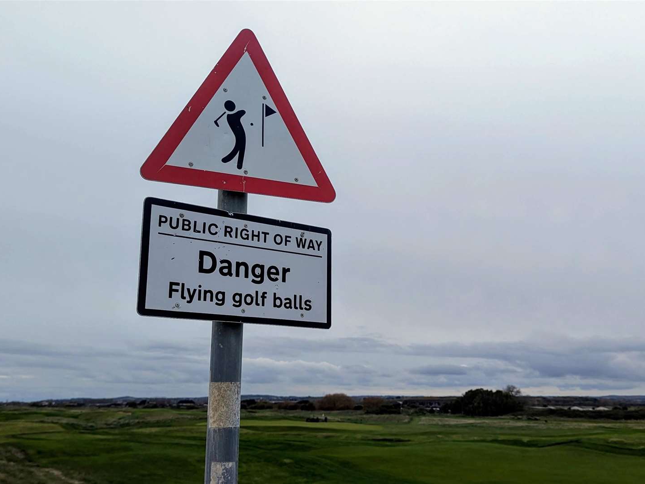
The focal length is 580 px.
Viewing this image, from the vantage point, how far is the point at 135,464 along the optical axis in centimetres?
3511

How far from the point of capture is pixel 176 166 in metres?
2.76

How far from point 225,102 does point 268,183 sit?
46cm

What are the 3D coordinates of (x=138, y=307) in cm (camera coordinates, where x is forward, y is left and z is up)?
(233, 73, -26)

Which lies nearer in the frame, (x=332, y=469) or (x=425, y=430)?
(x=332, y=469)

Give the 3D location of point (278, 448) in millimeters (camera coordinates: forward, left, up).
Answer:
(43036, 3261, -15191)

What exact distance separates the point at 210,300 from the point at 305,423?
2862 inches

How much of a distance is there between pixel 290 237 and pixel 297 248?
63 mm

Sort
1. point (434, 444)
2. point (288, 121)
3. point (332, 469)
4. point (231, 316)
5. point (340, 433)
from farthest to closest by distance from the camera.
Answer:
point (340, 433)
point (434, 444)
point (332, 469)
point (288, 121)
point (231, 316)

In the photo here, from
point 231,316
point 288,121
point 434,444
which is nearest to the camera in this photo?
point 231,316

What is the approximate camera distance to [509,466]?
31.4 meters

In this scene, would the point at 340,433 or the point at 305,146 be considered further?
the point at 340,433

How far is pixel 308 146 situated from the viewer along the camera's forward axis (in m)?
3.13

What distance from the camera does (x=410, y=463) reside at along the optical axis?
33261 millimetres

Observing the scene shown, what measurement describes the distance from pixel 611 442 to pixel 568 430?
21246 mm

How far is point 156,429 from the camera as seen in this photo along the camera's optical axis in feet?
222

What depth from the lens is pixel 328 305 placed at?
2.82 meters

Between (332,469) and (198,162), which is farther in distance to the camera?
(332,469)

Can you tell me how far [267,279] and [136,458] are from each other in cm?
3905

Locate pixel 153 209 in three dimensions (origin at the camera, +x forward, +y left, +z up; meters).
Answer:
(2.43, 0.70, 0.14)

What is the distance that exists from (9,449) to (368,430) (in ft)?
113

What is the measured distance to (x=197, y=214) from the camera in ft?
8.31

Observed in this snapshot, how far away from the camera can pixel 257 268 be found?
2.63 m
